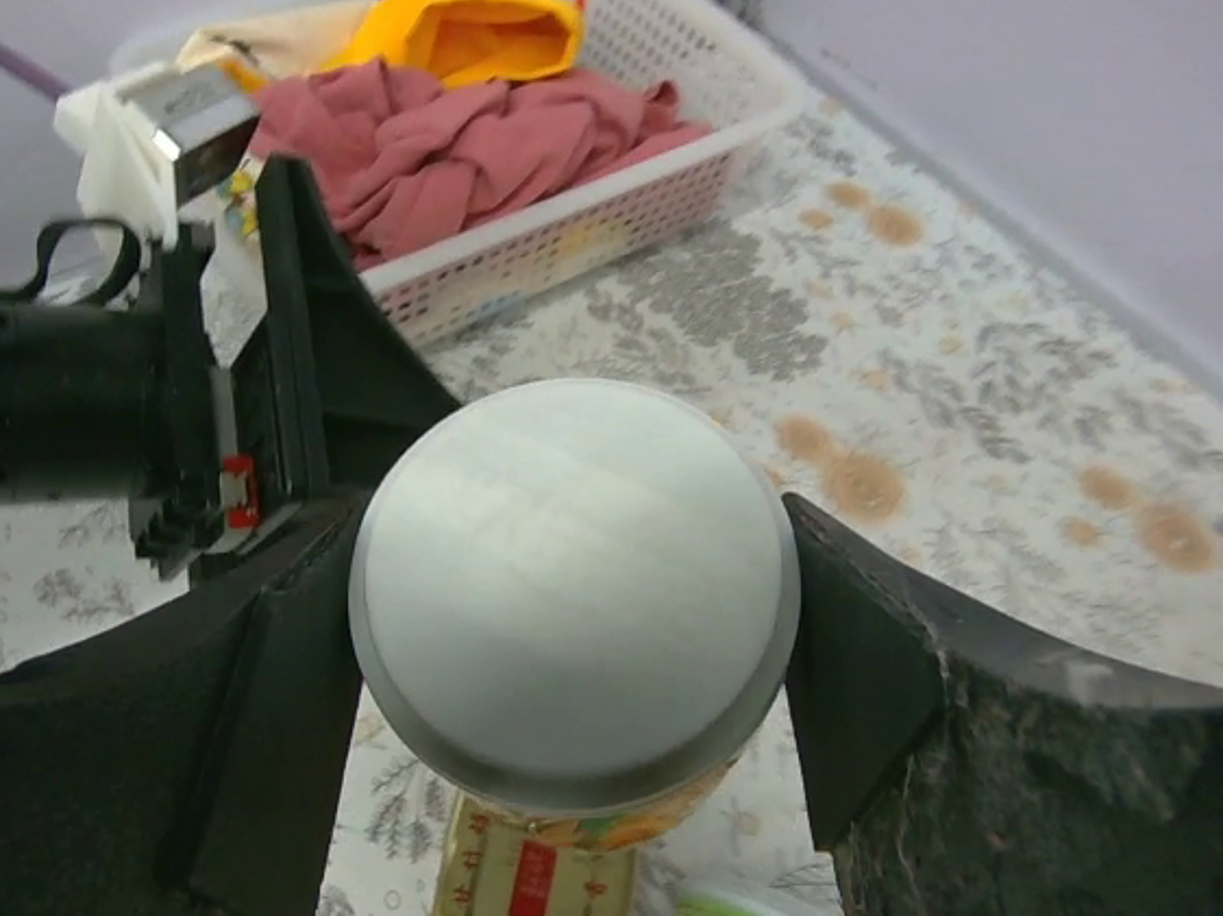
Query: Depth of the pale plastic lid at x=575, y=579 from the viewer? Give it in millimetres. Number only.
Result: 118
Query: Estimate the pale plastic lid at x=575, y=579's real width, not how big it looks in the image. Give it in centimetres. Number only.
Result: 6.2
